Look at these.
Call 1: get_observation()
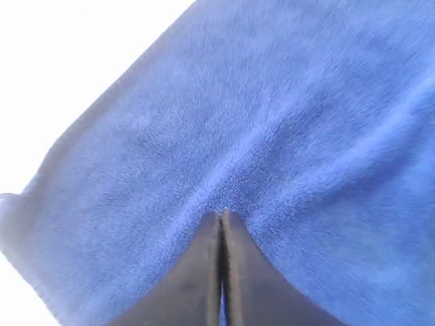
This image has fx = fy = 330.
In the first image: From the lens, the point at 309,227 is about 17.3 centimeters away.
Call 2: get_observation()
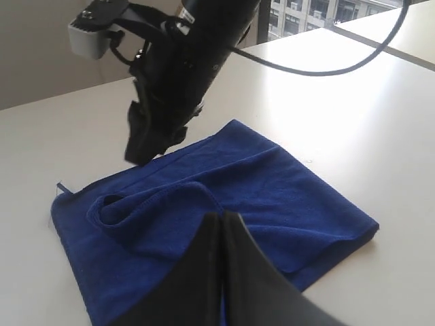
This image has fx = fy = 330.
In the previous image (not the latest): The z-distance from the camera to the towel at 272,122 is 18.4 centimeters.
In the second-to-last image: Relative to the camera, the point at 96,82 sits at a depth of 22.7 centimeters.
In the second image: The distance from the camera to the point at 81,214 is 42.7 centimeters.
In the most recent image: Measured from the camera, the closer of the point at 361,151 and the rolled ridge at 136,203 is the rolled ridge at 136,203.
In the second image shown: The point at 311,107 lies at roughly 62.9 centimeters from the camera.
